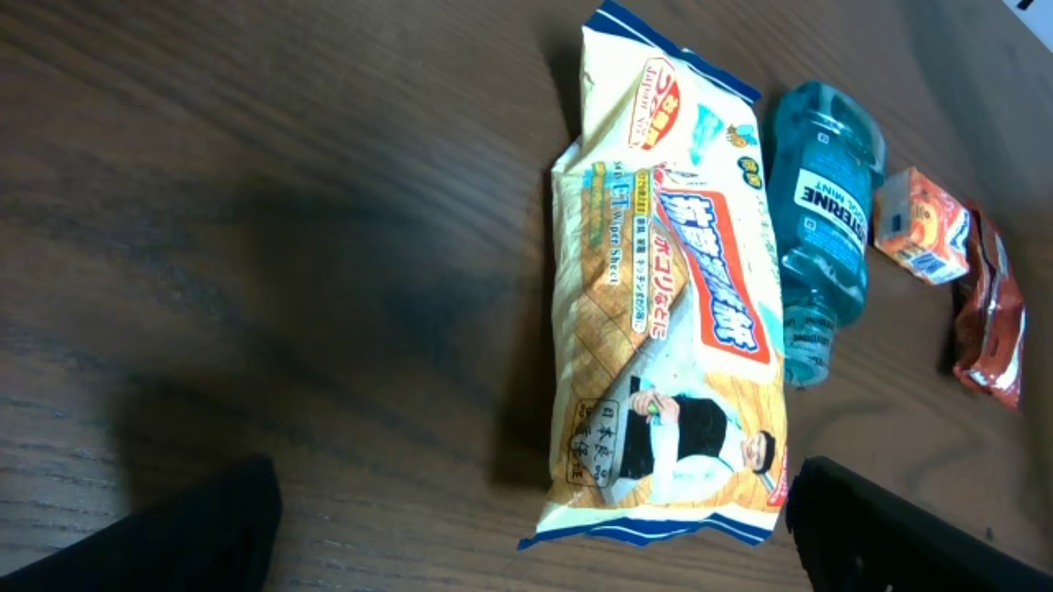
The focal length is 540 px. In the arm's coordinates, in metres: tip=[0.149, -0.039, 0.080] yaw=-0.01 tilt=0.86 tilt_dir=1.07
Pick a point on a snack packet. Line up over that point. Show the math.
Snack packet: pixel (667, 457)
Going straight down, the gripper lands at: (386, 466)
Offset right in the image ~ 0.077 m
Offset up in the image ~ 0.004 m
Image right, in the arm's axes = (cos(yaw), sin(yaw)) = (cos(-0.01), sin(-0.01)) = (1.000, -0.010)
Image up, in the arm's axes = (-sin(yaw), cos(yaw)) = (0.010, 1.000)
Move = offset right * image right + offset up * image up = 0.077 * (1.000, -0.010) + 0.004 * (0.010, 1.000) = (0.077, 0.003) m
Target = tip + move = (0.149, -0.039) + (0.077, 0.003) = (0.226, -0.036) m
Length of the move = sqrt(0.077**2 + 0.003**2) = 0.077 m
Lined up already (within 0.02 m)? 0.077 >= 0.02, so no
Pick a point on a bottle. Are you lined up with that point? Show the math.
Bottle: pixel (828, 161)
Going straight down, the gripper lands at: (386, 466)
Offset right in the image ~ 0.211 m
Offset up in the image ~ 0.154 m
Image right, in the arm's axes = (cos(yaw), sin(yaw)) = (cos(-0.01), sin(-0.01)) = (1.000, -0.010)
Image up, in the arm's axes = (-sin(yaw), cos(yaw)) = (0.010, 1.000)
Move = offset right * image right + offset up * image up = 0.211 * (1.000, -0.010) + 0.154 * (0.010, 1.000) = (0.213, 0.152) m
Target = tip + move = (0.149, -0.039) + (0.213, 0.152) = (0.362, 0.113) m
Length of the move = sqrt(0.213**2 + 0.152**2) = 0.262 m
Lined up (within 0.02 m)? 0.262 >= 0.02, so no
